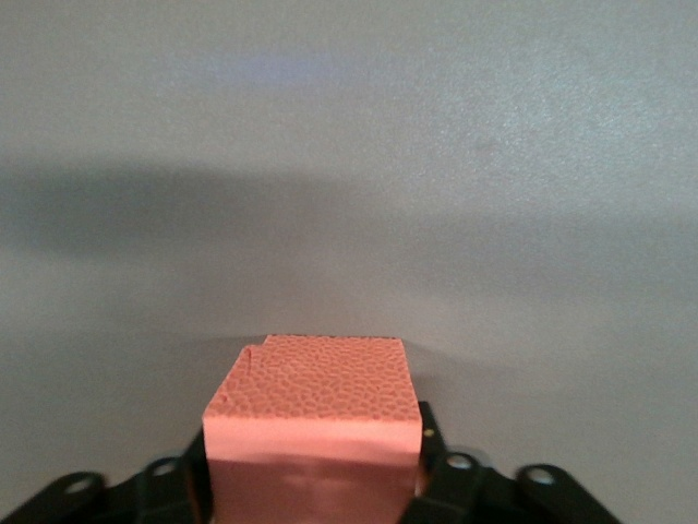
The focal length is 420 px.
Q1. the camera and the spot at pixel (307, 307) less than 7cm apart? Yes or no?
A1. no

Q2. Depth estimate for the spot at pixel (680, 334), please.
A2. 16.6cm.

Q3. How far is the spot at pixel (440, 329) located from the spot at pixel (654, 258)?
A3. Somewhere around 8.6cm.

